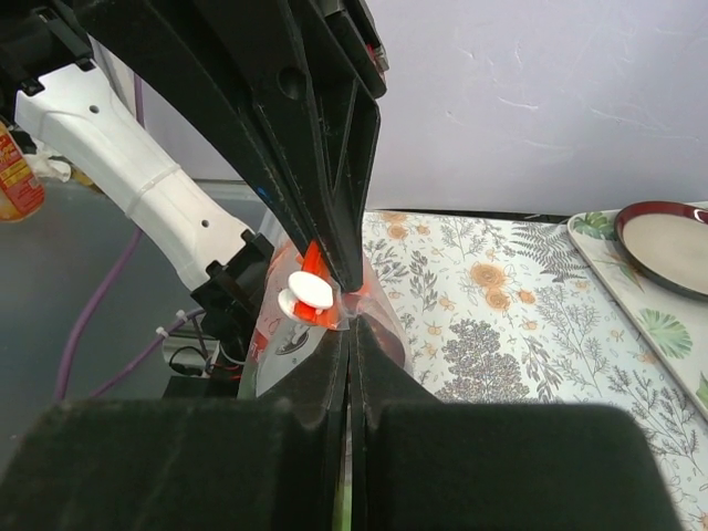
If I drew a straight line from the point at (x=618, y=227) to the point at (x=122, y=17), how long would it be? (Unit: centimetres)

roughly 66.7 cm

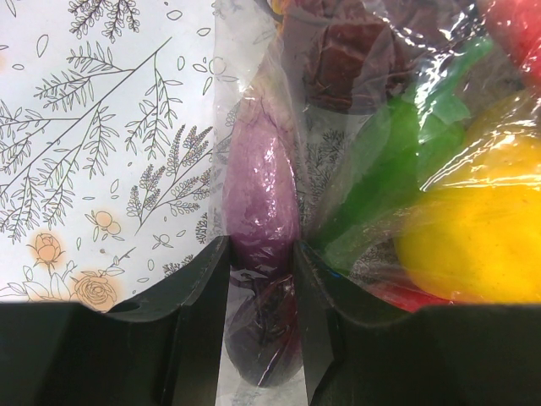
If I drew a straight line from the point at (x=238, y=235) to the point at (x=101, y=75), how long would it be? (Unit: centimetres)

roughly 10.7 cm

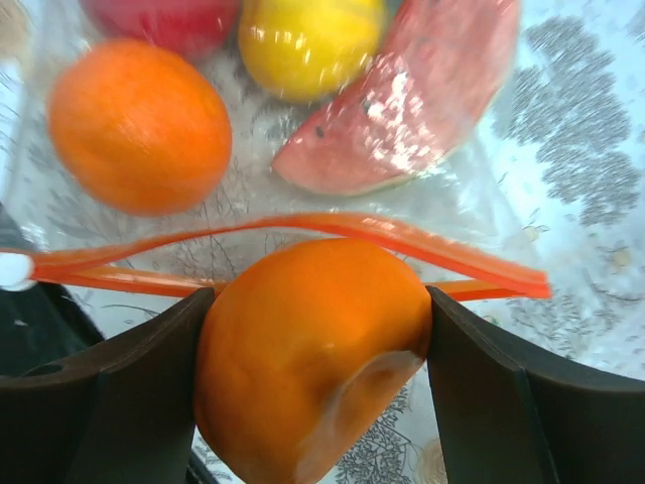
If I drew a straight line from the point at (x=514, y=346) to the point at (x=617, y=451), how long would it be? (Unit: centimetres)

roughly 3.8 cm

